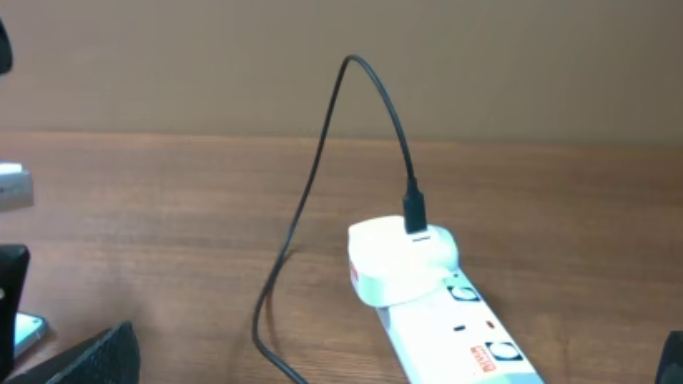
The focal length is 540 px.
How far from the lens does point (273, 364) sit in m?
0.35

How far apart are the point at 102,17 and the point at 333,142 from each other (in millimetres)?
307

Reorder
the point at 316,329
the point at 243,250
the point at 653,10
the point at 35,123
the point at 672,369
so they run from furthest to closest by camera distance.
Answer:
1. the point at 35,123
2. the point at 653,10
3. the point at 243,250
4. the point at 316,329
5. the point at 672,369

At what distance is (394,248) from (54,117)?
57.8 cm

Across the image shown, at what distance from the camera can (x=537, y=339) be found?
1.132ft

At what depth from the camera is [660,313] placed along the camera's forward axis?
1.166 ft

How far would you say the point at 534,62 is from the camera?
1.869 feet

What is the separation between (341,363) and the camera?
0.34m

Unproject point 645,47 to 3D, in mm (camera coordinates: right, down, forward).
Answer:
(325, -154, 536)

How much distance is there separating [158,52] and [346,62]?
23.1 centimetres

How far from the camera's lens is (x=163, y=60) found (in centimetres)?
66.2

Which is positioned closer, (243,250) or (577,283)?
(577,283)

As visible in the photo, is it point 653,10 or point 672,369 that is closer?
point 672,369

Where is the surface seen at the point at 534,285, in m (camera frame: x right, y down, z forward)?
(0.144, 0.069, 0.393)

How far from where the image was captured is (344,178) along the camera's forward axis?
0.56 m

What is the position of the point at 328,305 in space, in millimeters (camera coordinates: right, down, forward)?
(-8, 80, 393)

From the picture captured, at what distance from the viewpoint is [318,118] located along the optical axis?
65.8cm

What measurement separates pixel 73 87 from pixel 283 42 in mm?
284

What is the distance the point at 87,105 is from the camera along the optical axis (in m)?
0.72

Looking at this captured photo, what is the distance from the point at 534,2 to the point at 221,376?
0.46 metres

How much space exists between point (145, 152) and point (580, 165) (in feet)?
1.63

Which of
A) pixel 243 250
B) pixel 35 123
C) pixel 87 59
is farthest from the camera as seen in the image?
pixel 35 123

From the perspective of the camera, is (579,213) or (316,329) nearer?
(316,329)
